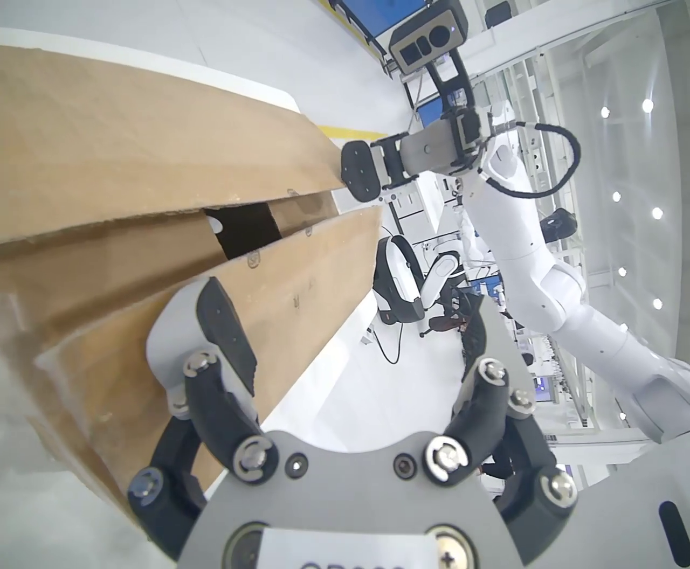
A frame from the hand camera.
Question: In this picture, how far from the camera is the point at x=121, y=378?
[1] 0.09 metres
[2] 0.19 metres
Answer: [1]

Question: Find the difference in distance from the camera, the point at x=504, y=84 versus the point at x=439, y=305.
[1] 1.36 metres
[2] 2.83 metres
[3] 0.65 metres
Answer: [2]

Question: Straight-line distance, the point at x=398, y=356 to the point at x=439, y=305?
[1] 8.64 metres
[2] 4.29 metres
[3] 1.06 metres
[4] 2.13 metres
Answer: [3]

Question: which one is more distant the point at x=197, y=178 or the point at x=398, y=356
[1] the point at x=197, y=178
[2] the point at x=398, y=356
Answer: [2]

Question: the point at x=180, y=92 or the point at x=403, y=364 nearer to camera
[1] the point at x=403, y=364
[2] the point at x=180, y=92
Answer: [2]

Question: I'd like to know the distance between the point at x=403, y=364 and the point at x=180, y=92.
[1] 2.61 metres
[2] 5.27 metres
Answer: [1]

